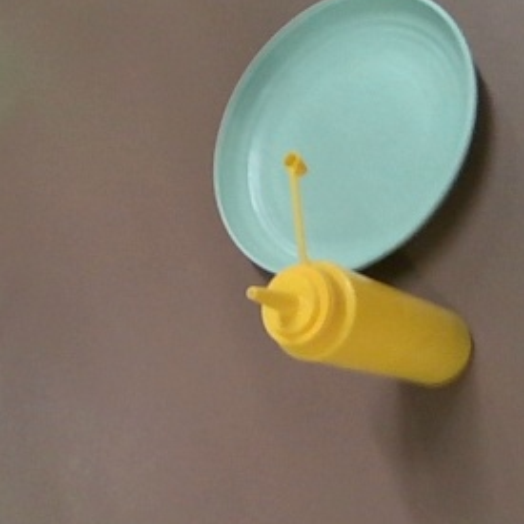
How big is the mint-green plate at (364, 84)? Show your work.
Actual size ~ 19.5 cm
Edges: (258, 264), (432, 2)
Size in the image = sqrt((432 - 258)**2 + (264 - 2)**2) = 315 px
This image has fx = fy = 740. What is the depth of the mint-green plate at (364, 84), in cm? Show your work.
Depth = focal length * actual size / size in the image = 740 * 19.5 / 315 = 45.8 cm
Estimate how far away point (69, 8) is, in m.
0.778
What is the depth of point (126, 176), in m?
0.670
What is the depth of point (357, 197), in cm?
49.1
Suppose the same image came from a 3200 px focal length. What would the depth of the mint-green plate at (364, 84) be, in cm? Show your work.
Depth = focal length * actual size / size in the image = 3200 * 19.5 / 315 = 198.1 cm
